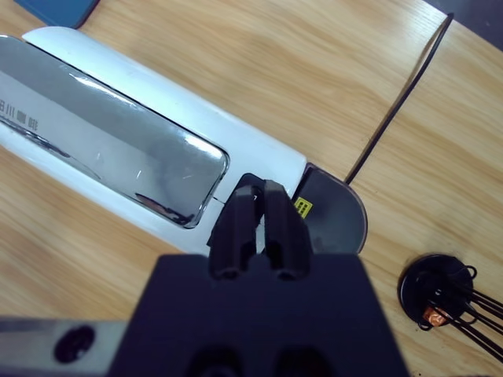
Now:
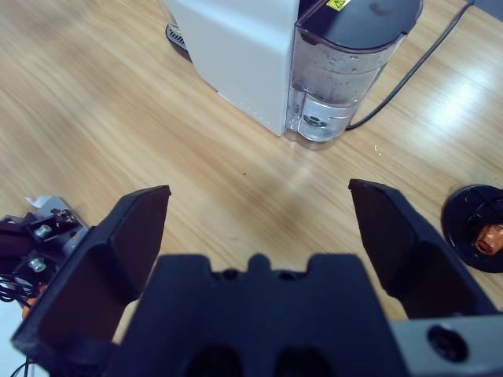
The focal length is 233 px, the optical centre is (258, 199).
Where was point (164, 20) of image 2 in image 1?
hidden
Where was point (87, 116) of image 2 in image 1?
[55, 238]
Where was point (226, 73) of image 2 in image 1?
hidden
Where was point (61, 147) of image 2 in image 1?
[44, 273]
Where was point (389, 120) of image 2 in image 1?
hidden
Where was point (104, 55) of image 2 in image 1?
hidden
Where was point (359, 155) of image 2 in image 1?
hidden
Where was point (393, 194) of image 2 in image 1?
on the gripper
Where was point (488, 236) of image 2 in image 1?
[430, 317]
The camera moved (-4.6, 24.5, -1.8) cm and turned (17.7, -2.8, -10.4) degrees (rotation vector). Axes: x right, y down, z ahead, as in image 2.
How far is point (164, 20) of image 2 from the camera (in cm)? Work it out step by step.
Same point in image 1: hidden, so can't triangulate
Depth by eye ≈ 41.3 cm
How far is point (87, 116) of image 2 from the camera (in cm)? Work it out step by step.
Same point in image 1: (55, 238)
Lens distortion: small
Without the rotation = (55, 238) rotated by (-17.7, 2.8, 10.4) degrees = (49, 275)
Disparity in y = 275 - 116 = 159 px
Pixels from centre = 275 - 199 = 76 px
Depth = (focal length × move down - pixels from centre × move ahead) / disparity = (233 × 24.5 - 76 × (-1.8)) / 159 = (5708.5 - (-136.8)) / 159 = 5845.3 / 159 = 36.8 cm
